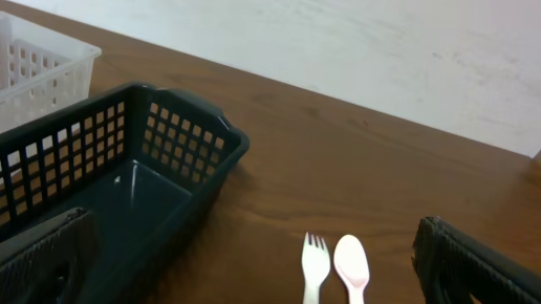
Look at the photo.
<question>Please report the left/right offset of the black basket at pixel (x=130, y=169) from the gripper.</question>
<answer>Left by 12.3 centimeters</answer>
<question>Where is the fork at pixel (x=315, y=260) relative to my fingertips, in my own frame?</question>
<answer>Right by 5.5 centimeters, down by 17.5 centimeters, forward by 15.2 centimeters</answer>
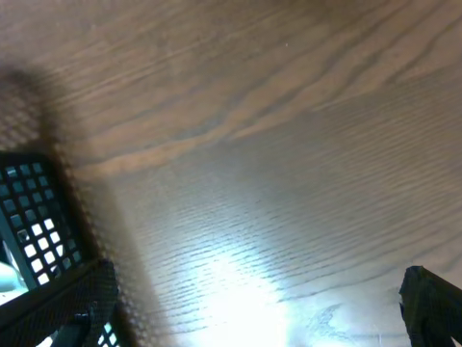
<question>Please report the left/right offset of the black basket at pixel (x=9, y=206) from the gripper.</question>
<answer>Left by 18.1 centimeters</answer>
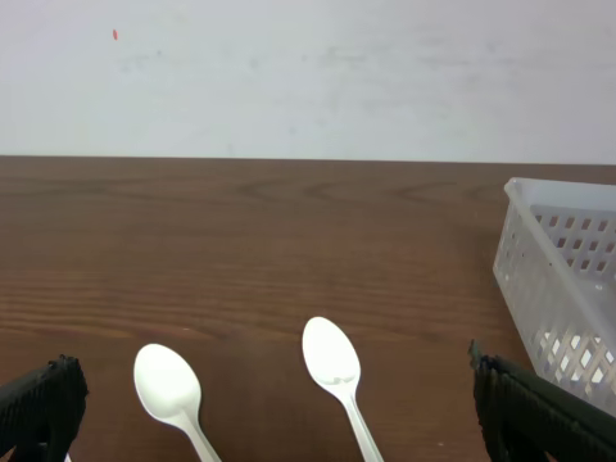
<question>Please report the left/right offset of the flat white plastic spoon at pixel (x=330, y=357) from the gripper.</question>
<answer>Right by 3.9 centimeters</answer>
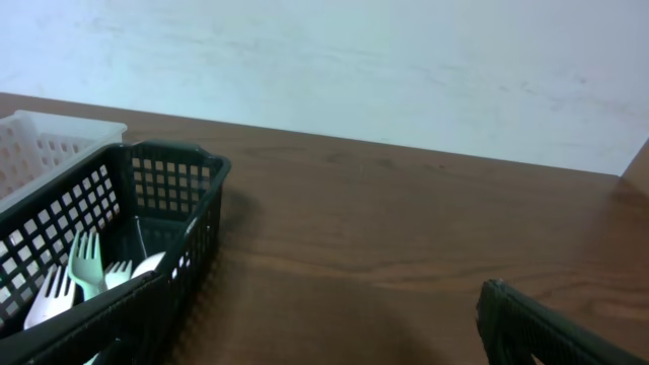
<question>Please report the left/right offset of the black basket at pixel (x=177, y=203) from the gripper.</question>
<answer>Left by 15.4 centimeters</answer>
